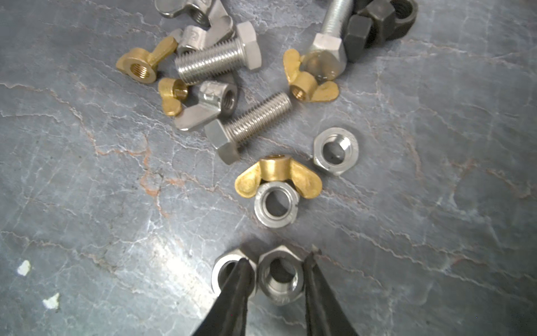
- Which way, leftward or rightward in the camera's view, must the silver nut located at (336, 135) be slid to knock into the silver bolt located at (226, 135)?
A: rightward B: leftward
- B
- If I'm looking into the lens and want the silver nut located at (336, 135) moved next to the silver bolt located at (226, 135), do I move it to my right or left?
A: right B: left
- A
